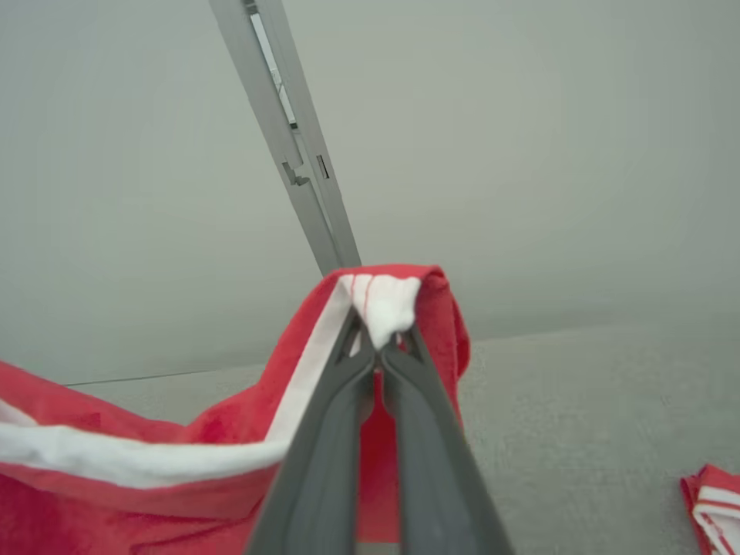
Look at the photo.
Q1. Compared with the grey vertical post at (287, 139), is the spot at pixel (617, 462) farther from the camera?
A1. nope

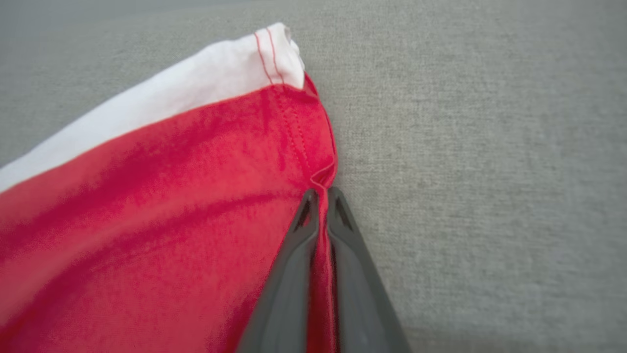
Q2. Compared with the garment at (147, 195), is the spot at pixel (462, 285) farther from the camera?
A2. nope

